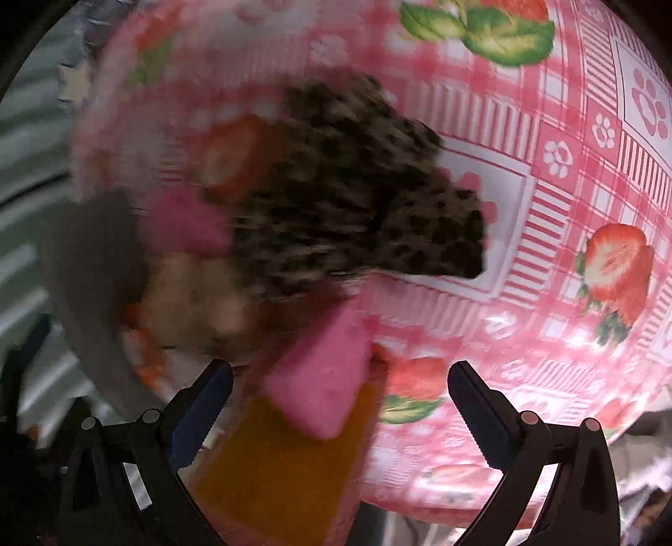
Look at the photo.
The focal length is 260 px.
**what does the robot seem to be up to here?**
picking up or sorting soft fabric items

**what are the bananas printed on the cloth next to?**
the fruit printed on the cloth is strawberries, not bananas.

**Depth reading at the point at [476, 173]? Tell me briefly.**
The camera is 111 mm from the point at [476, 173].

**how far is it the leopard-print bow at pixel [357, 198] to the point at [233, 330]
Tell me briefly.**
Roughly 93 mm.

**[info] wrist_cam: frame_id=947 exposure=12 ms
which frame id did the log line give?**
frame id 947

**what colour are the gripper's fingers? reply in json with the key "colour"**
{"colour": "black"}

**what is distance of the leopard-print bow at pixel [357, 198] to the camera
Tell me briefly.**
The leopard-print bow at pixel [357, 198] sits about 101 mm away.

